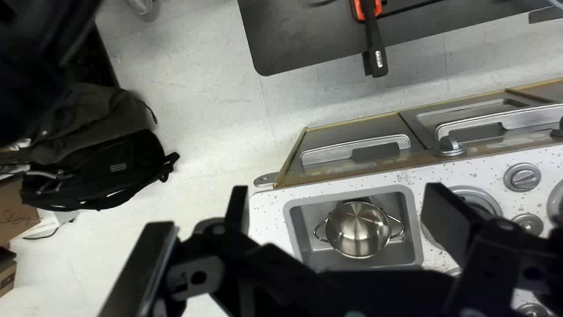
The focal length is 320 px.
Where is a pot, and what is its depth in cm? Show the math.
Position in the image: (358, 230)
Edge pixels: (330, 211), (384, 246)
Size in the image = √((384 − 330)² + (246 − 211)²) = 64 px
True size ≈ 13.2 cm
Depth = focal length × true size ÷ size in the image = 320 × 13.2 ÷ 64 = 66.0 cm
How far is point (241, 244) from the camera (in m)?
0.105
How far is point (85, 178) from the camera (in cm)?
127.1
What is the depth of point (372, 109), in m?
1.169
